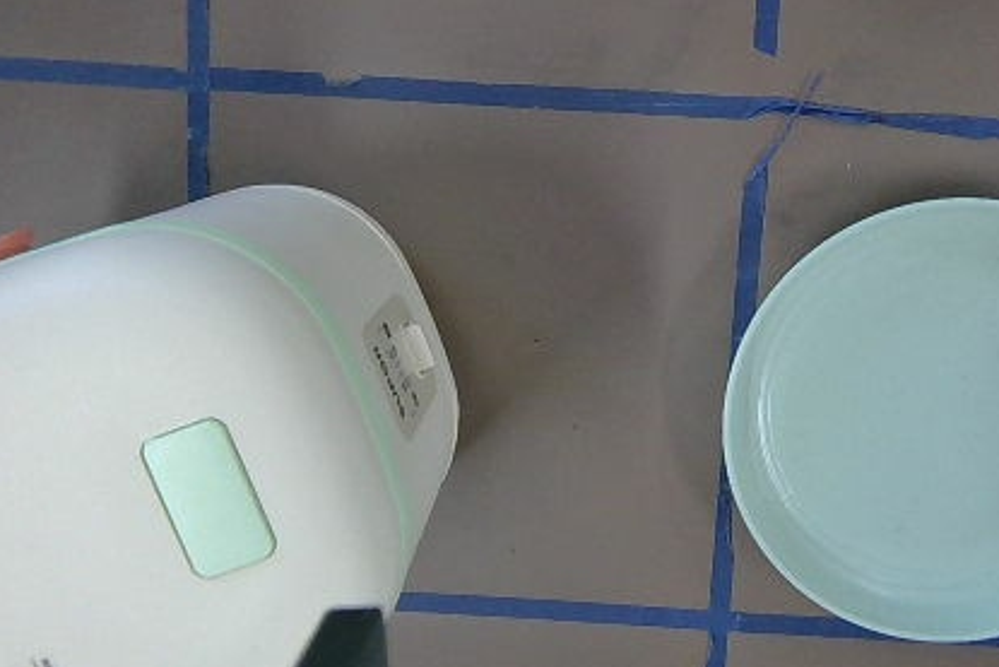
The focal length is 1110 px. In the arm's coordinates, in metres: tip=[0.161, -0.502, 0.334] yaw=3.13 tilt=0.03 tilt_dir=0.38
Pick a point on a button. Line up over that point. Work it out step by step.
Button: at (210, 499)
Where the gripper would land: (685, 272)
Offset right in the picture ≈ -0.140 m
Offset up in the picture ≈ -0.036 m
Picture right, in the arm's axes = (cos(yaw), sin(yaw)) = (cos(3.13), sin(3.13)) = (-1.000, 0.012)
Picture up, in the arm's axes = (-sin(yaw), cos(yaw)) = (-0.012, -1.000)
Move = offset right × picture right + offset up × picture up = -0.140 × (-1.000, 0.012) + (-0.036) × (-0.012, -1.000) = (0.140, 0.034) m
Target = tip + move = (0.161, -0.502) + (0.140, 0.034) = (0.301, -0.468) m
Distance to move = √(0.140² + 0.034²) = 0.144 m
Lined up before moving (within 0.02 m)? 0.144 ≥ 0.02, so no
